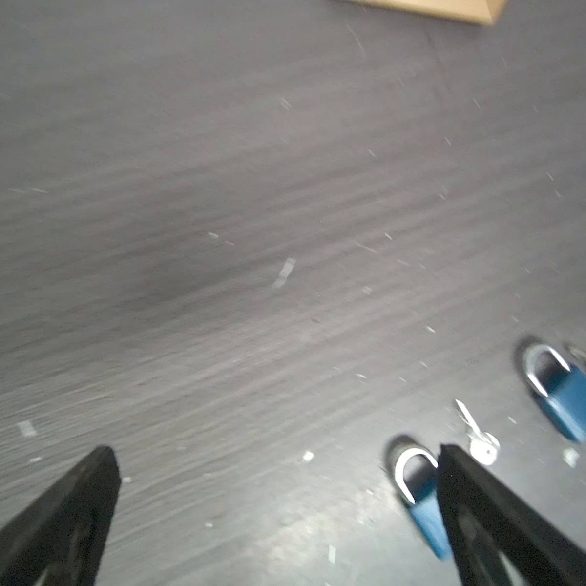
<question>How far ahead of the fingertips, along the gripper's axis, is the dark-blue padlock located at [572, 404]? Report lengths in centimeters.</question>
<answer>10.3 cm from the fingertips.</answer>
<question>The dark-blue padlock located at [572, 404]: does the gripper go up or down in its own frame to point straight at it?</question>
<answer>Move the gripper down.</answer>
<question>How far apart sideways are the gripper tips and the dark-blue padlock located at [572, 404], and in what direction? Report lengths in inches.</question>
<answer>About 8.2 in right.</answer>
